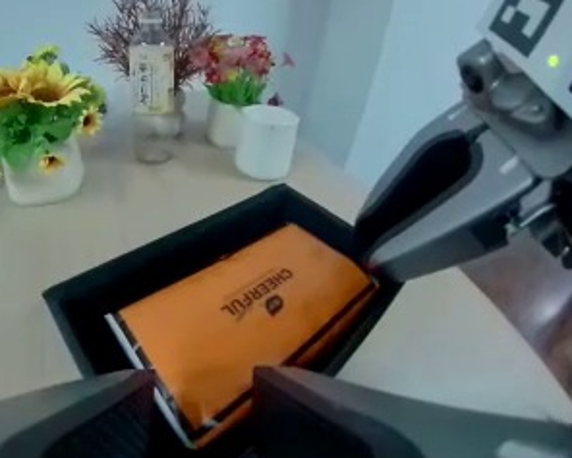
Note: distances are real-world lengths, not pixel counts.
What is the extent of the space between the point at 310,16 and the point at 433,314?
93.6cm

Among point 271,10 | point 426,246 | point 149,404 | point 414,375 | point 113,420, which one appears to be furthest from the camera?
point 271,10

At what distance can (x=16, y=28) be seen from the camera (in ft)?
1.378

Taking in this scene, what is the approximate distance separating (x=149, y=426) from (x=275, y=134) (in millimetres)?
381

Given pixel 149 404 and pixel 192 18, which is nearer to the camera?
pixel 149 404

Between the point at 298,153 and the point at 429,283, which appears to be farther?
the point at 298,153

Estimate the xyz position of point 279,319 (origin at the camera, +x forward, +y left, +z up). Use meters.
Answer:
(0.163, 0.003, -0.051)

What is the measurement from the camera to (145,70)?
0.328 metres

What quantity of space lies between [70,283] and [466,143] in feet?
0.807

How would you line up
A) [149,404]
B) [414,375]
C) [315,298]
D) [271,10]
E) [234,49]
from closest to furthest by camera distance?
[149,404] < [315,298] < [414,375] < [234,49] < [271,10]

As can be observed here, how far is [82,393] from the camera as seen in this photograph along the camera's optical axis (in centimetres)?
5.8

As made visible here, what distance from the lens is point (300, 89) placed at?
39.42 inches

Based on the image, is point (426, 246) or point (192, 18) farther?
point (192, 18)

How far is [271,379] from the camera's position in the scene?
0.276ft

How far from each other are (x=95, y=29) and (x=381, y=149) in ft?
2.853

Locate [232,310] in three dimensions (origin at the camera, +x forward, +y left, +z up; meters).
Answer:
(0.158, 0.028, -0.046)

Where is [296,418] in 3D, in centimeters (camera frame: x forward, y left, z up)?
(7.2, -0.5, -5.1)

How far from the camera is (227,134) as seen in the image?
1.630 ft

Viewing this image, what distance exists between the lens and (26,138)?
227mm

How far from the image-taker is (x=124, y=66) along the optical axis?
387 mm

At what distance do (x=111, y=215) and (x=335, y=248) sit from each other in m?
0.261

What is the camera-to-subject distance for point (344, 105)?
91.5 cm

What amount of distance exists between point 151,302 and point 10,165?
0.832 ft
